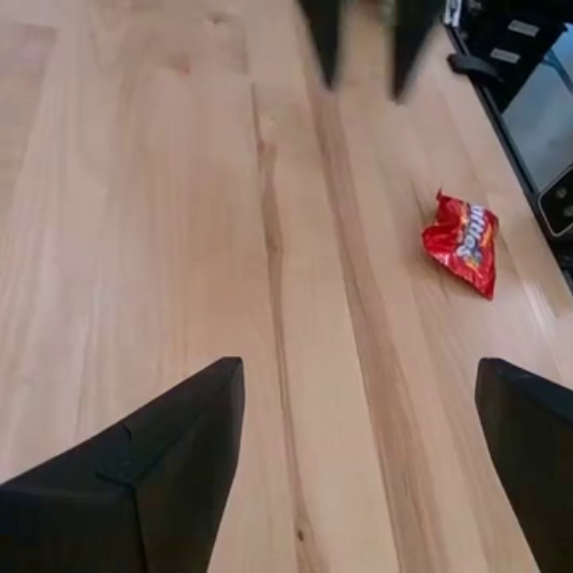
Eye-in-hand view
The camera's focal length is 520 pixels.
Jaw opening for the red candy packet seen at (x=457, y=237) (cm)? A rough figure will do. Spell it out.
Five centimetres
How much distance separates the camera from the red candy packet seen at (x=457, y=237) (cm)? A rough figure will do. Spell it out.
Thirty-six centimetres
